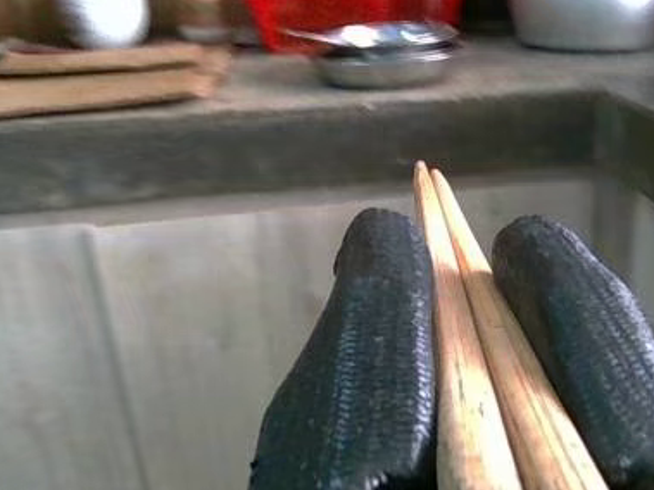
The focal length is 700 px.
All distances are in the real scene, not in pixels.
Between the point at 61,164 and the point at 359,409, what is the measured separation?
2.039 feet

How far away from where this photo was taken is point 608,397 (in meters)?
0.061

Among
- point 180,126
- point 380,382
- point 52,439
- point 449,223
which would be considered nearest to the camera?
point 380,382

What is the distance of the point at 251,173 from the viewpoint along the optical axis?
0.641 m

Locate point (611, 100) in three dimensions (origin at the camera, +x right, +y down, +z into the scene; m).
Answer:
(0.252, -0.127, 0.593)

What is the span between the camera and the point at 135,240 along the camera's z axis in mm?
664

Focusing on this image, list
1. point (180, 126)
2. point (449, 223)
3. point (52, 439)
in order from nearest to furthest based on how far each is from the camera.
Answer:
point (449, 223), point (180, 126), point (52, 439)

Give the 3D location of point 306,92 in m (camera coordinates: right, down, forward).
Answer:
(-0.020, -0.151, 0.689)

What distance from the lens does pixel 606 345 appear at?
6.5 cm

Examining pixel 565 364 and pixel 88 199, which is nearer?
pixel 565 364

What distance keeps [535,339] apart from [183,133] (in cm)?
58.0

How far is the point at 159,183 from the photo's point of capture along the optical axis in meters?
0.642

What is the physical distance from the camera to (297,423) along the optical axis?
0.063 meters

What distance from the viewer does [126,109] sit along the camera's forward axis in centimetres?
64.9

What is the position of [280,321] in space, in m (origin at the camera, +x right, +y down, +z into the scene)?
(-0.044, 0.073, 0.705)

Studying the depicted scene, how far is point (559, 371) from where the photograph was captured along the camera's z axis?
67 mm

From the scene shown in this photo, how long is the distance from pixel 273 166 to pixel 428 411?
0.585 metres

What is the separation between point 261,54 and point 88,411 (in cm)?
49.0

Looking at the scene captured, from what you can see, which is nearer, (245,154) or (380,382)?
(380,382)

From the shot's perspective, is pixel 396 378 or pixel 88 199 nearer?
pixel 396 378

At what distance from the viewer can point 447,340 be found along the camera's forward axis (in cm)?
7.3

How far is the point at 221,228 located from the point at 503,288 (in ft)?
1.924
